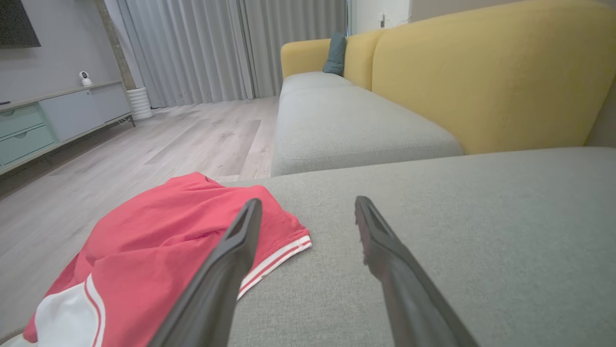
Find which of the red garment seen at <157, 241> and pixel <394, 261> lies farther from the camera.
The red garment seen at <157, 241>
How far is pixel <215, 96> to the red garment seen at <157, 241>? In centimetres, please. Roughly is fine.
379 centimeters
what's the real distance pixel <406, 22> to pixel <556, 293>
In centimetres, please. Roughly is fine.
196 centimeters
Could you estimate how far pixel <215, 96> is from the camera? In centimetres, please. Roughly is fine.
363 centimeters
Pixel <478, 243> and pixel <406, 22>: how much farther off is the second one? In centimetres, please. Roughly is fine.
142 centimeters
